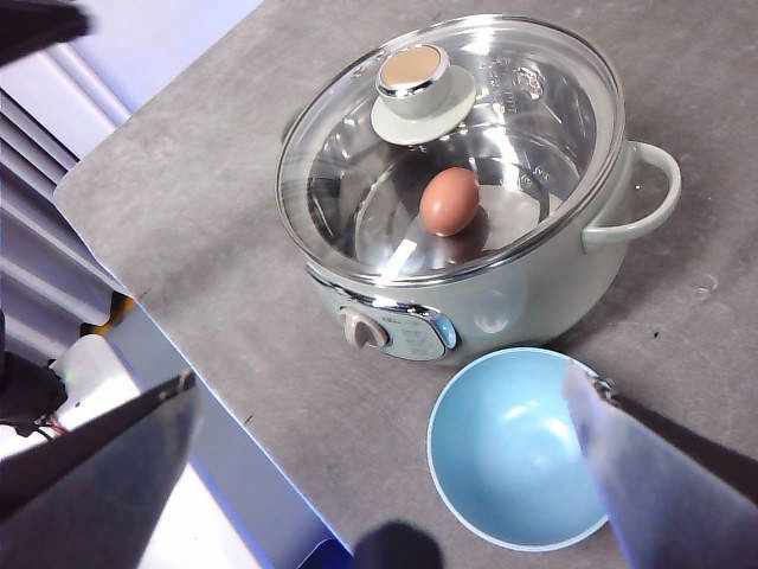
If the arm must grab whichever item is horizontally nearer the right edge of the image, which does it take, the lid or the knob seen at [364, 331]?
The lid.
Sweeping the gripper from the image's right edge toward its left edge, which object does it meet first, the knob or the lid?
The lid.
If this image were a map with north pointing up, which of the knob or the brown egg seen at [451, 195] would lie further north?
The brown egg.
